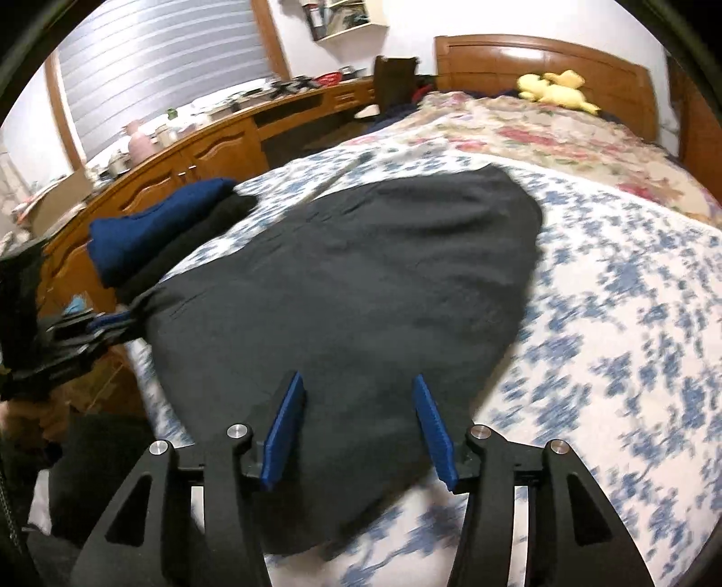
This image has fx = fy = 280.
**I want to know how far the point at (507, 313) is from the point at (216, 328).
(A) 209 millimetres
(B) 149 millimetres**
A

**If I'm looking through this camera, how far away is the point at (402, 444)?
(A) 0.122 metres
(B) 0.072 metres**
A

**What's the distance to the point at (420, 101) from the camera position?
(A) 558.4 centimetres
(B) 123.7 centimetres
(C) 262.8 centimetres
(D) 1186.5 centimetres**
B

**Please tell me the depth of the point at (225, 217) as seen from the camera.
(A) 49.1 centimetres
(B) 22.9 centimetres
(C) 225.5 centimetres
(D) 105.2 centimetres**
A

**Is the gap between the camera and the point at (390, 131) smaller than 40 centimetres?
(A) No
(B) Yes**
A

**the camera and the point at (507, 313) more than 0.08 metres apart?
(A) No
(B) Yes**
B

